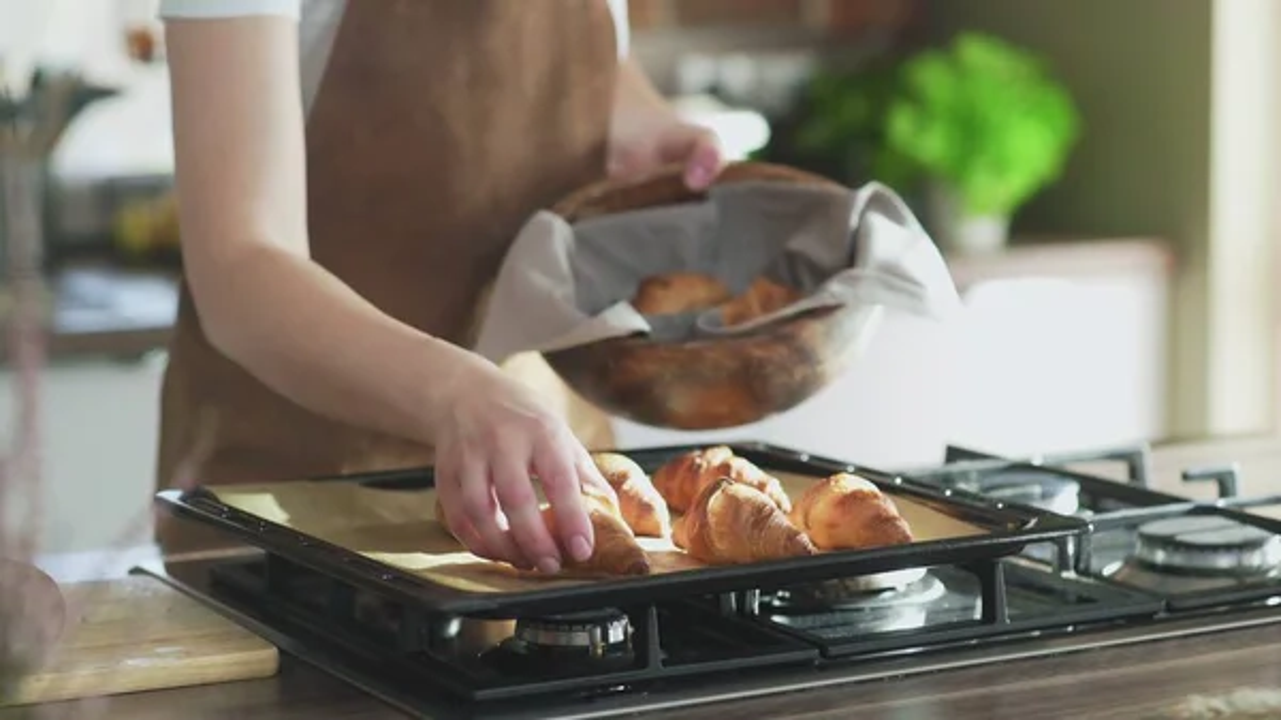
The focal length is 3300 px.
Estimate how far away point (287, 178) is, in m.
1.820
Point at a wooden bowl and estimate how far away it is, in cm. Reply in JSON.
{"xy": [707, 360], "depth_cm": 187.7}
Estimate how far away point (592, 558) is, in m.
1.541
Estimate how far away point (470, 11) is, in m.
2.050
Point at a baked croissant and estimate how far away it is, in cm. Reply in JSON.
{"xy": [605, 539], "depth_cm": 154.7}
